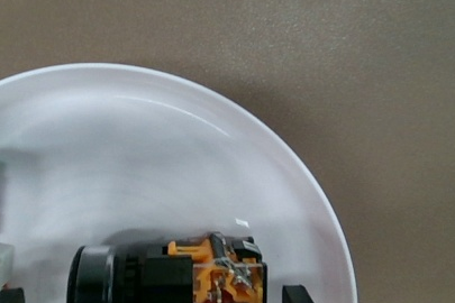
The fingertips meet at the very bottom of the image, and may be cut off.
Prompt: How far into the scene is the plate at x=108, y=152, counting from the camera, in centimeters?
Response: 16.7

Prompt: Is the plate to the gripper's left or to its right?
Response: left

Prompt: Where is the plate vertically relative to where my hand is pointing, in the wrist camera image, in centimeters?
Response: up 5.3

